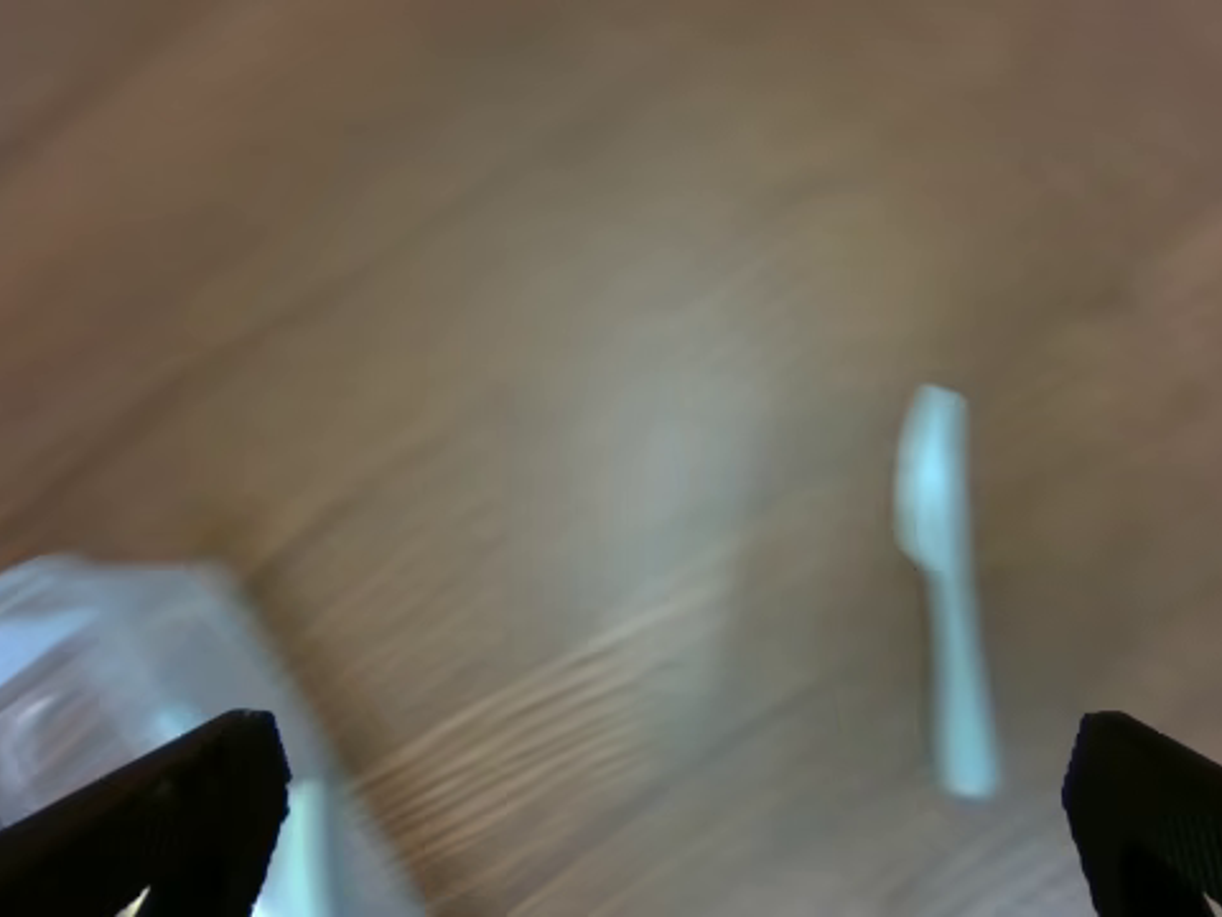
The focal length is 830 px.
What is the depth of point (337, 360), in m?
0.401
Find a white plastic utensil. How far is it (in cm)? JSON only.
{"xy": [933, 454], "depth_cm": 35.9}
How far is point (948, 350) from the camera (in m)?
0.360
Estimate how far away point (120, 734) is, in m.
0.412
